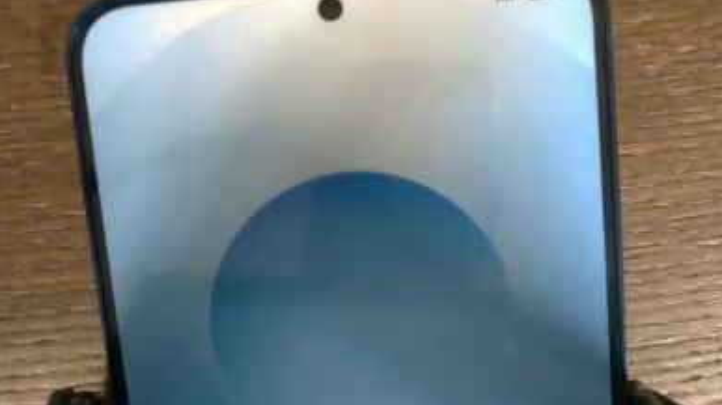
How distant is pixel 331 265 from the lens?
0.269 feet

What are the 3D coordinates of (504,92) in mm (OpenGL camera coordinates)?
(19, 14, -78)

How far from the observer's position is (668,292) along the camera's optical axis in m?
0.10

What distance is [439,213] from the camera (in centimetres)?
8.0

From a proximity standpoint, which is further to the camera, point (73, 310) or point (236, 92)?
point (73, 310)

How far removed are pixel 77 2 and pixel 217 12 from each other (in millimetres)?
32

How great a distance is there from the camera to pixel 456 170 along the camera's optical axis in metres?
0.08

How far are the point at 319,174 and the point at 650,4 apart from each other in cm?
5.8

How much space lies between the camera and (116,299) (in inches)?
3.30

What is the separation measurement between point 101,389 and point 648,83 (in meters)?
0.10

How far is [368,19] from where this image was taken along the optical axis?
77 mm

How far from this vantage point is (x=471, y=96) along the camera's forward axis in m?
0.08

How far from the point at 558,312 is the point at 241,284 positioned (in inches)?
1.71

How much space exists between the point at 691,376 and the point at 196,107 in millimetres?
88

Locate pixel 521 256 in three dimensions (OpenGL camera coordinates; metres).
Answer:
(0.022, -0.007, -0.081)

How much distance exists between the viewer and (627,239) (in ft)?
0.31

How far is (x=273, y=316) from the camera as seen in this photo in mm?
83

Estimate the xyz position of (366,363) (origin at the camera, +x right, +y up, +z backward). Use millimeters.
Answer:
(1, -22, -84)

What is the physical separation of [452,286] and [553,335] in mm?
16

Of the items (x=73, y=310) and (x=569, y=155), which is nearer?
(x=569, y=155)
